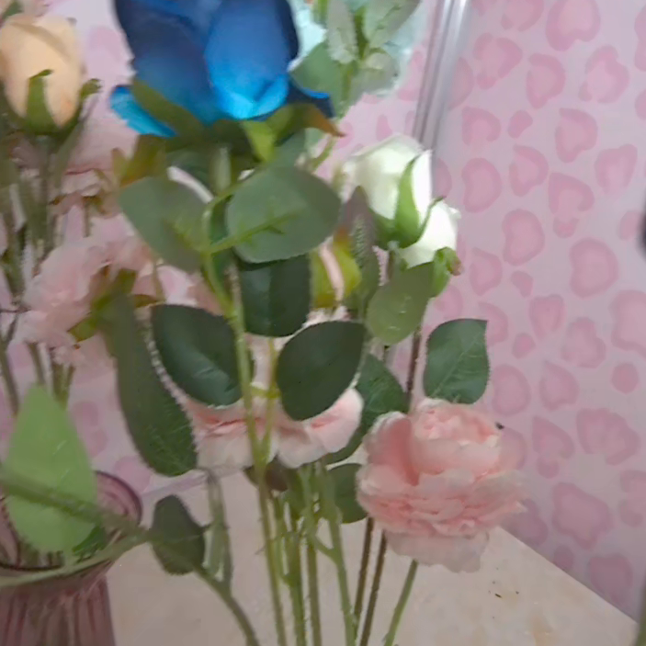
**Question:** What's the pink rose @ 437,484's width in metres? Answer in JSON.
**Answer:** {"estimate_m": 0.072}

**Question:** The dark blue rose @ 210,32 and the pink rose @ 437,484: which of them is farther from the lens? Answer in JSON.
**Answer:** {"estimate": "pink rose"}

